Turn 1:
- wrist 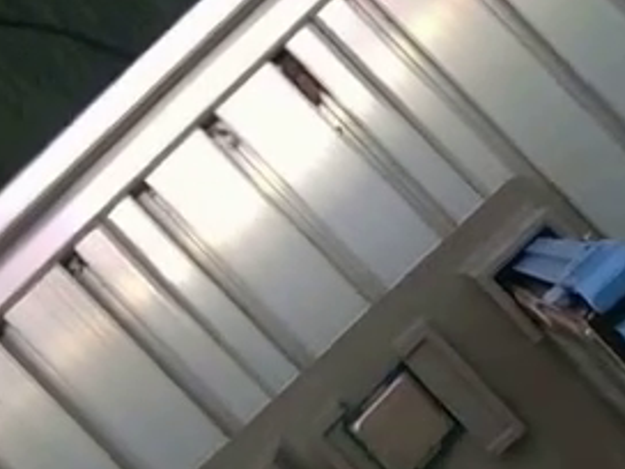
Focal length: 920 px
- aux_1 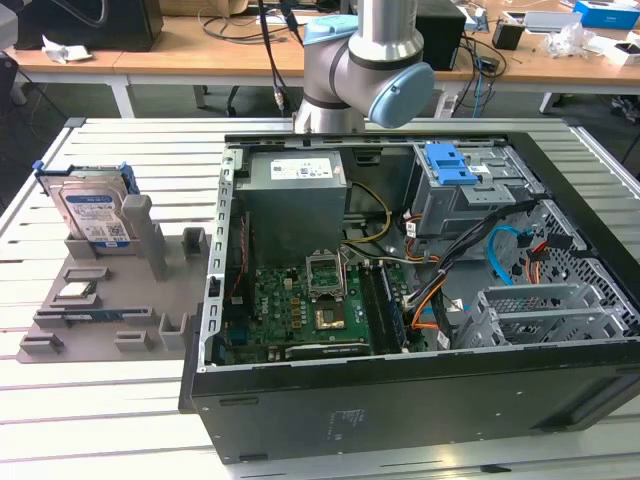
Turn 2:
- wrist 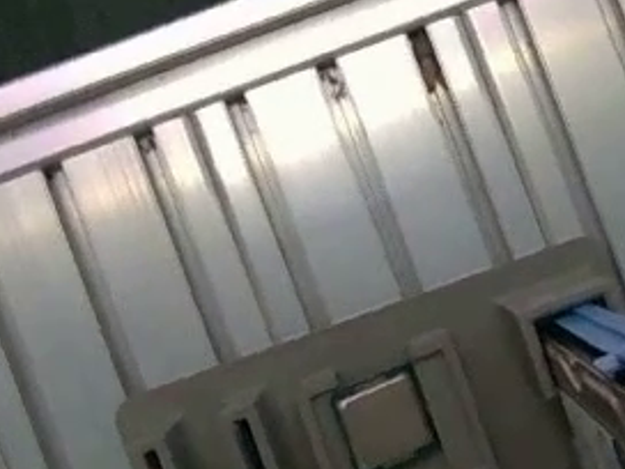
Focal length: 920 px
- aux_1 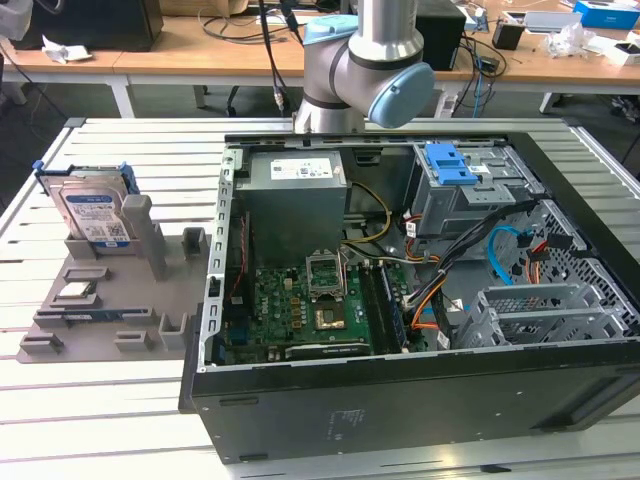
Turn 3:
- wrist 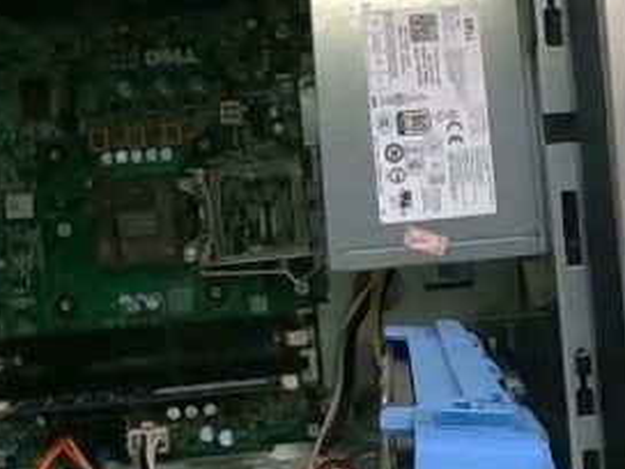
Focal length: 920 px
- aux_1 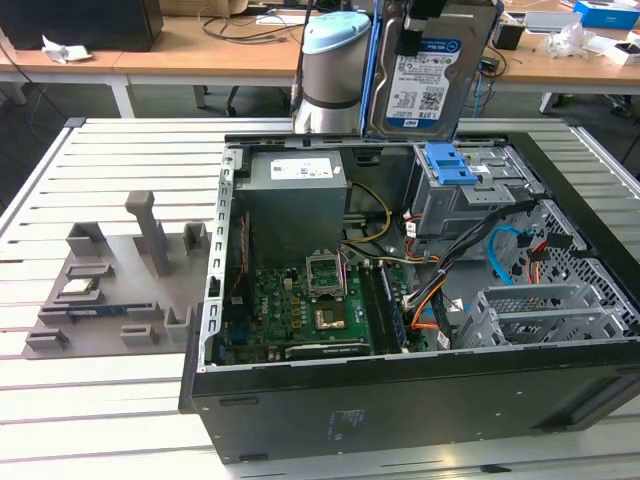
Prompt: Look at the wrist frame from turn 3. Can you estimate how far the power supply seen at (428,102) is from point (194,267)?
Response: 7.3 in

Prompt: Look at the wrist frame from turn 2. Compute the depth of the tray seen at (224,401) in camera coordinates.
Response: 14.6 in

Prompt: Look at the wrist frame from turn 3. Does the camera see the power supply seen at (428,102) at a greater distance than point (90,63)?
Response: no

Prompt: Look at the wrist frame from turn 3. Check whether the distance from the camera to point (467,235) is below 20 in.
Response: yes

